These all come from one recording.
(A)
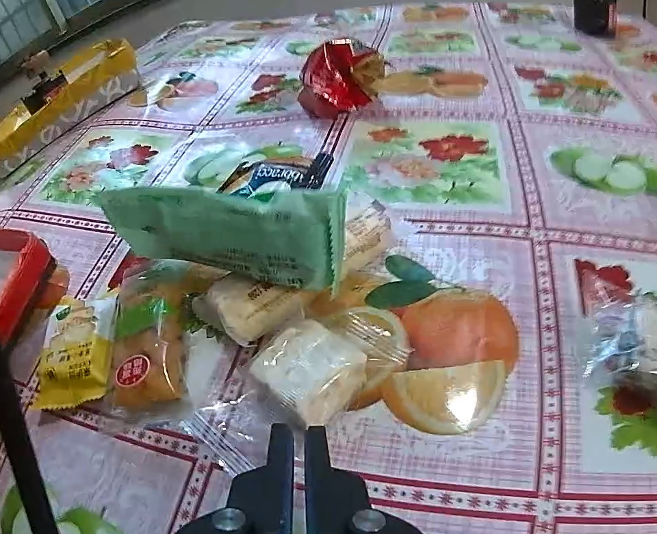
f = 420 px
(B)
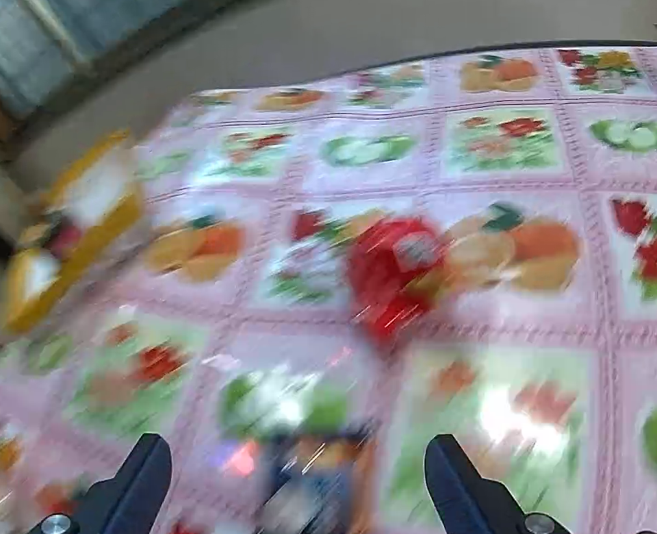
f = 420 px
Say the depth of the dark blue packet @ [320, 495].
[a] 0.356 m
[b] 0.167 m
b
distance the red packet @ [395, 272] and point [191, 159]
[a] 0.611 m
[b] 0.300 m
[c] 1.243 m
b
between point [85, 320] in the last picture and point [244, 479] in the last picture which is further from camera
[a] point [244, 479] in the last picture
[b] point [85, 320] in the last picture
b
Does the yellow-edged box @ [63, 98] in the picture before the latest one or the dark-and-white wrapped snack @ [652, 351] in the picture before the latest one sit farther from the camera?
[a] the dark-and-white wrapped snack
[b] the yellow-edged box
b
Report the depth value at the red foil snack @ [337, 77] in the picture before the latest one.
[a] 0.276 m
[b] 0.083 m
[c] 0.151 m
a
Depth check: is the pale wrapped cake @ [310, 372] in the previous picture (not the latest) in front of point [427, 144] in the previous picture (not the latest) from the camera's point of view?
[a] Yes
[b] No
a
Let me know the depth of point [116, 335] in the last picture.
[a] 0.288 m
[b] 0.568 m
a
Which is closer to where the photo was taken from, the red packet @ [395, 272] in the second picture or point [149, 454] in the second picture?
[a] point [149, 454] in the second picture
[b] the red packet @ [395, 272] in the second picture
a
